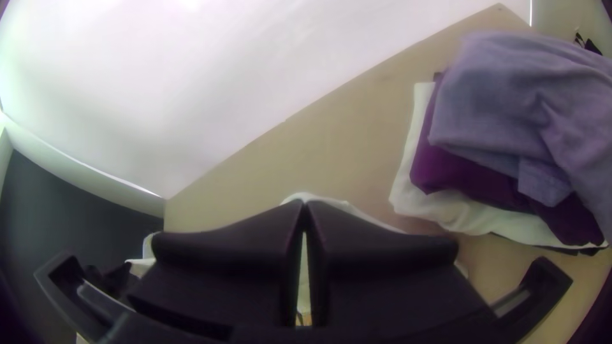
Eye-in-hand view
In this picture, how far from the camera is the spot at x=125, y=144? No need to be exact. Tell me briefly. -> The camera sees the spot at x=125, y=144 at a depth of 615 mm.
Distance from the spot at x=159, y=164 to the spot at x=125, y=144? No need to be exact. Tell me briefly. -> Taking depth into account, the spot at x=125, y=144 and the spot at x=159, y=164 are 174 mm apart.
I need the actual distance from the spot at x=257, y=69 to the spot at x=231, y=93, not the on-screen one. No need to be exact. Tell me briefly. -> The spot at x=257, y=69 and the spot at x=231, y=93 are 101 mm apart.
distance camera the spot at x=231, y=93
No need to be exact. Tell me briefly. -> From the viewpoint of this photo, the spot at x=231, y=93 is 522 mm away.
